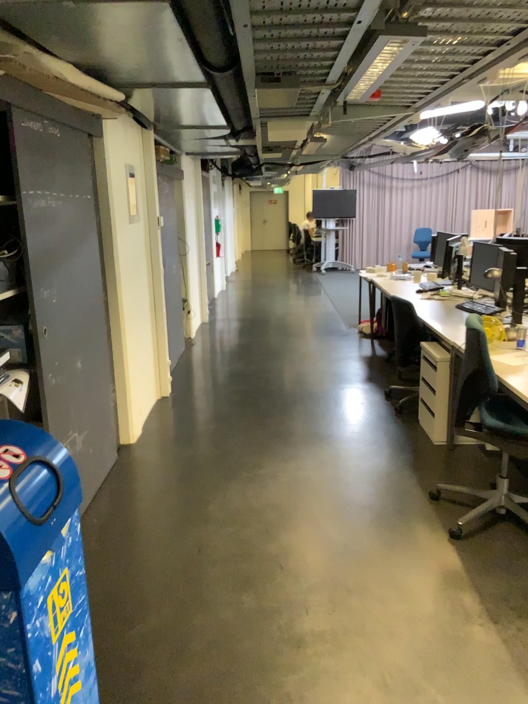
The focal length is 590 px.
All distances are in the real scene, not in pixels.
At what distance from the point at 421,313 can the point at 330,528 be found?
197cm

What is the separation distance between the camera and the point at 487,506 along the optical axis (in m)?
2.90

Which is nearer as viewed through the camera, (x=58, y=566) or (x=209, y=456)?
(x=58, y=566)

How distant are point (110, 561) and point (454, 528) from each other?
1.67 meters

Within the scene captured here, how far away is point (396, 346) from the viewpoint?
4.97m

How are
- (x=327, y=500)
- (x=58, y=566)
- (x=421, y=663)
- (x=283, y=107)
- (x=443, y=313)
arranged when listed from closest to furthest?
(x=58, y=566) → (x=421, y=663) → (x=283, y=107) → (x=327, y=500) → (x=443, y=313)

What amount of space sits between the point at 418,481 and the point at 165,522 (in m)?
1.47

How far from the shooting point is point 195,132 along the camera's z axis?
4.97 m

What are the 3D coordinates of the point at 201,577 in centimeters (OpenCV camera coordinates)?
(-27, 102, 259)

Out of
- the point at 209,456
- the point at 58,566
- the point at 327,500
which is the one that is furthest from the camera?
the point at 209,456

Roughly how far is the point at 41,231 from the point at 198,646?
1924 millimetres

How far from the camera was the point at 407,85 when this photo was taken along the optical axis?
2.89m

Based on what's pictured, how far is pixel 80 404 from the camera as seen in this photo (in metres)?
3.03

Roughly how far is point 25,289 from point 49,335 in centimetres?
24

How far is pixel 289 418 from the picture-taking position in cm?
448

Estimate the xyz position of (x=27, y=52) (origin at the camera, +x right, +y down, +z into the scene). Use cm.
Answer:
(-90, -111, 224)

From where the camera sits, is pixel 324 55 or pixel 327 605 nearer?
pixel 324 55

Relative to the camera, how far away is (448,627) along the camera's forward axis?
227 centimetres

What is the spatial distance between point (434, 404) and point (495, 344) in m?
1.07

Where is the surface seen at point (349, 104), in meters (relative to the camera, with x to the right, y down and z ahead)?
(0.46, -1.26, 3.10)

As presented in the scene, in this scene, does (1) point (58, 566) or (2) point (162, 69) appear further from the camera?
(2) point (162, 69)

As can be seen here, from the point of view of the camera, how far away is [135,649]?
217 centimetres

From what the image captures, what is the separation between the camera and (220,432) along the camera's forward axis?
4.24 m
